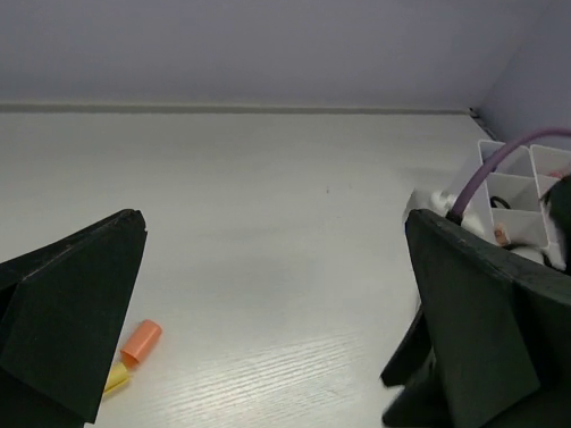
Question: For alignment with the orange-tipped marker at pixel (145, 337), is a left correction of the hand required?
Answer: Yes.

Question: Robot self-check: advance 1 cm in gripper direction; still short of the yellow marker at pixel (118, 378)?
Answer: Yes.

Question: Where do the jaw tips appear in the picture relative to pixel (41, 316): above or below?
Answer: Above.

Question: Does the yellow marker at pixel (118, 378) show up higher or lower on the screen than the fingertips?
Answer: Lower.

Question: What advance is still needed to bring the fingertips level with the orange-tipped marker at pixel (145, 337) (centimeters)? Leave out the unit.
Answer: 6.5

